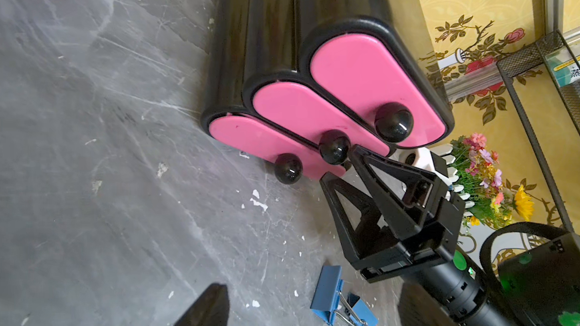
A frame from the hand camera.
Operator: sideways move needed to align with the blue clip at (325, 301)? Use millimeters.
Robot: That's 18 millimeters right.
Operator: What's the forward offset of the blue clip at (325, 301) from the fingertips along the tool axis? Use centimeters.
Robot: Estimated 13.0 centimeters.
